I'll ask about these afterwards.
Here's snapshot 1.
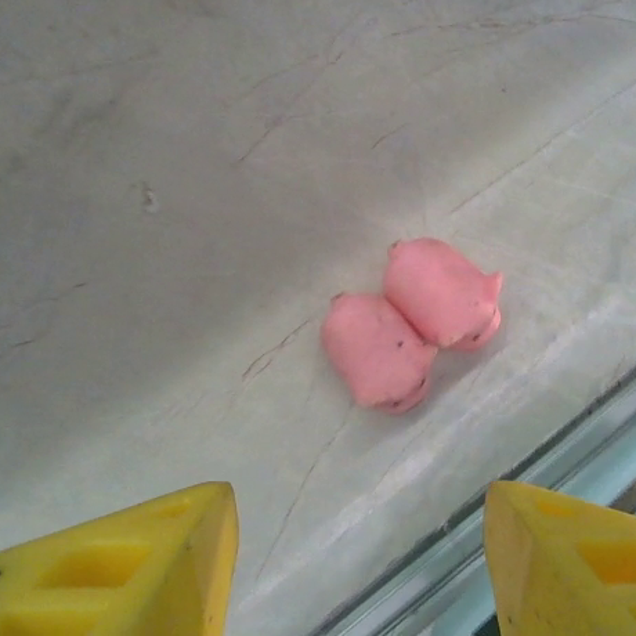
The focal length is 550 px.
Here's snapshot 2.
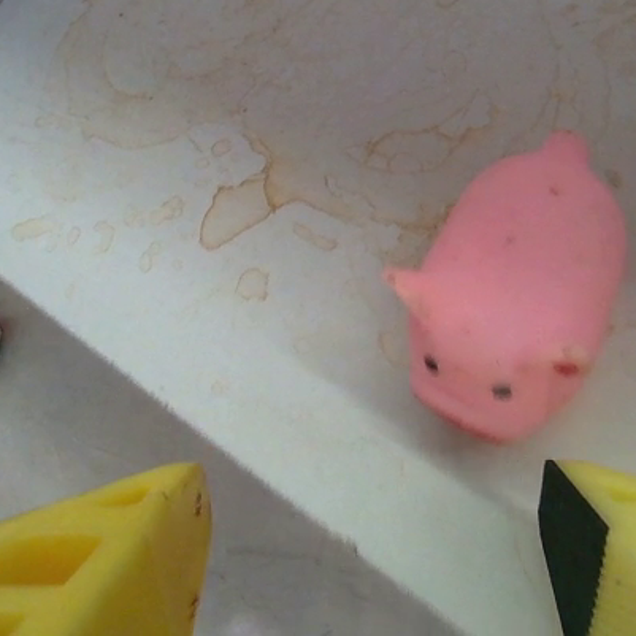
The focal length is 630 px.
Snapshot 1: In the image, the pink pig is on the right.
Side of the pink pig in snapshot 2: right.
